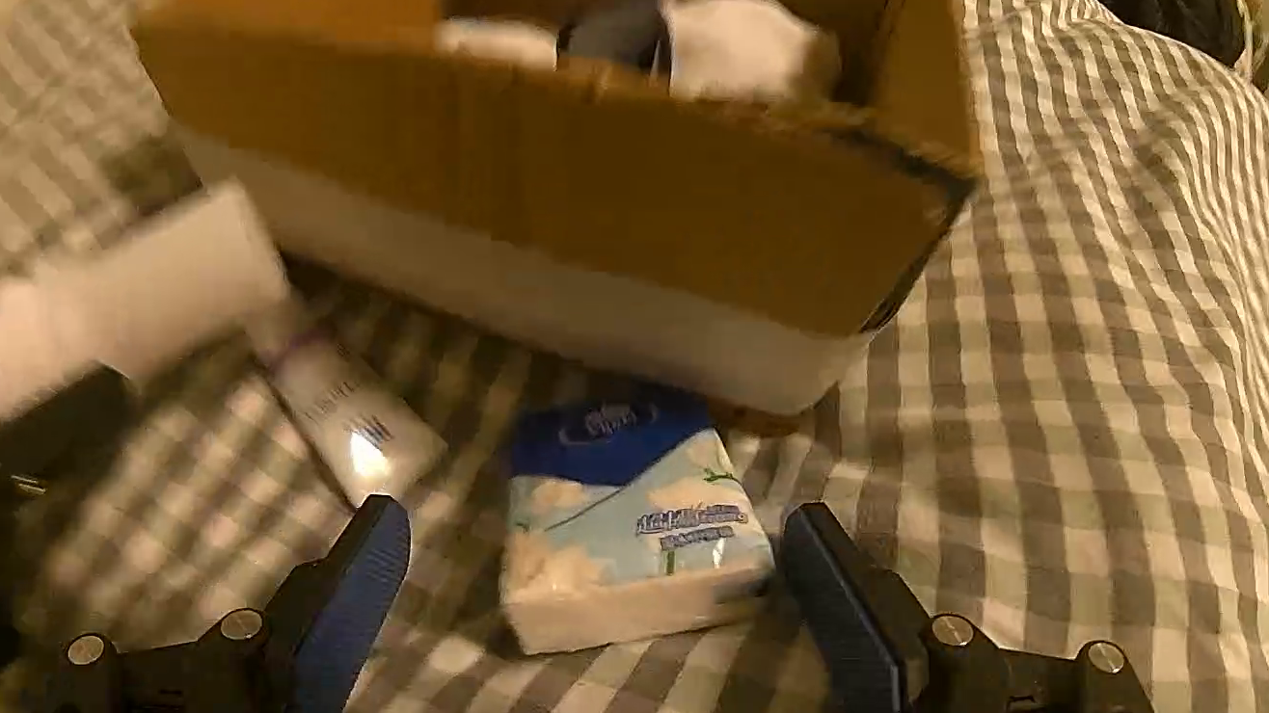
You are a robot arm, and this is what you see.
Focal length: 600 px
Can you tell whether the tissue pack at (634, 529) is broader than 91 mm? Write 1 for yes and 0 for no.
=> 0
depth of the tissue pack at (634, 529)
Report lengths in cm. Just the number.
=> 11.4
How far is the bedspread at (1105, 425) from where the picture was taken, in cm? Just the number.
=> 9.8
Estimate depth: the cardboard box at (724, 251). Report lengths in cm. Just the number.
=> 11.0
